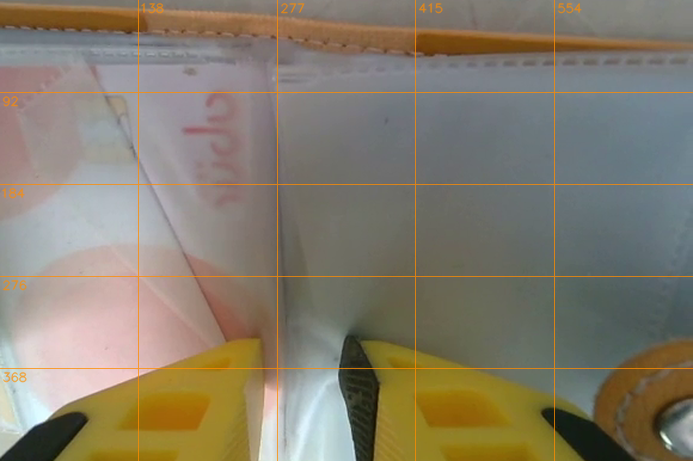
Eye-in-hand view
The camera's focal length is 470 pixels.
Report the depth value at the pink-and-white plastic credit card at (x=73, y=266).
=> about 3.8 in
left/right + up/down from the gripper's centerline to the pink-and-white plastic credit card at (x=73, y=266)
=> left: 1.9 in, then up: 0.6 in
